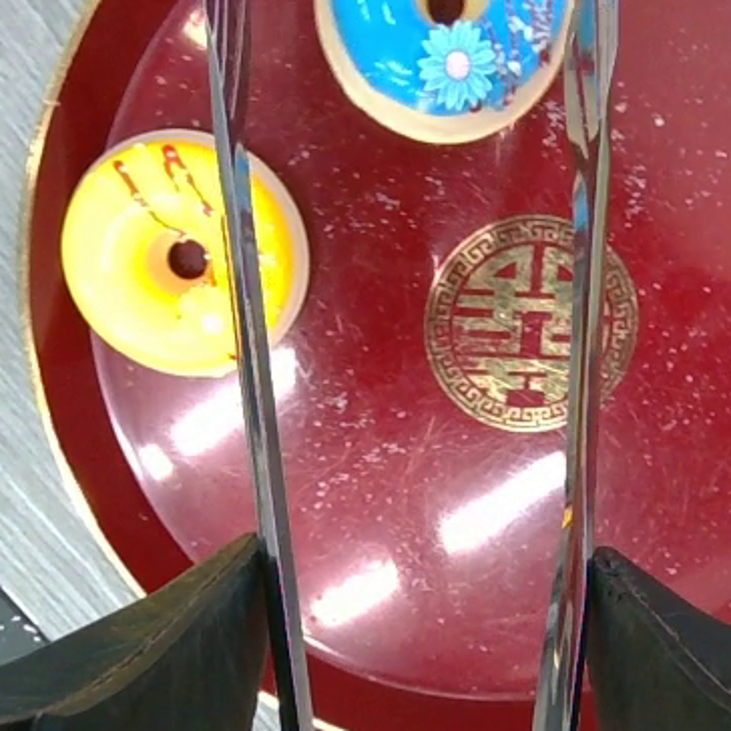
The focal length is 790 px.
Input: What vertical direction in the picture is the yellow donut located at 143,233 from the blue donut located at 424,73, up or down?
1: up 2: down
Output: 2: down
Input: To reach the blue donut located at 424,73, which way would the yellow donut located at 143,233 need to slide across the image, right or left?
1: left 2: right
Output: 2: right
Input: Quick check: if the gripper pushes 5.1 in straight ahead, do the fingertips go beyond the yellow donut located at 143,233?
1: No 2: Yes
Output: 2: Yes
Input: Is a 2.2 in forward movement of the gripper going to overshoot the blue donut located at 424,73 with the fingertips?
1: No 2: Yes
Output: 1: No
